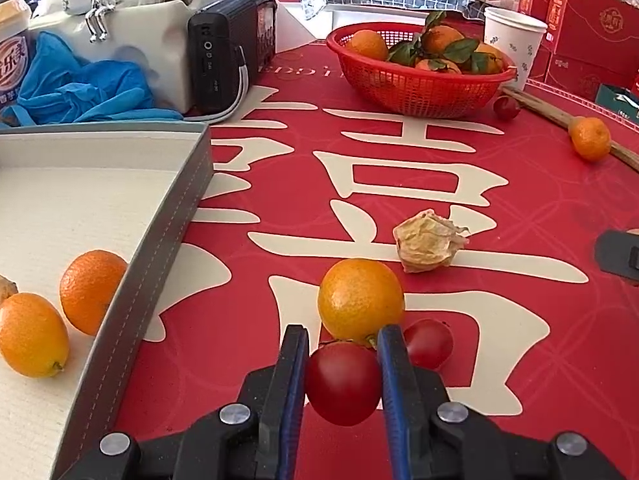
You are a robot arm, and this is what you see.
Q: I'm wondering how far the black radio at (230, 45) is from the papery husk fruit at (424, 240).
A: 0.208 metres
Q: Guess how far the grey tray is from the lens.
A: 0.174 metres
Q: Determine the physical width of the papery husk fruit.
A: 0.032 metres
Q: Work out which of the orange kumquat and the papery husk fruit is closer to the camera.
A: the orange kumquat
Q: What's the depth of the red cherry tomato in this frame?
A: 0.106 metres
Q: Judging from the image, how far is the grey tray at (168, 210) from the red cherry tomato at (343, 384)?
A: 0.118 metres
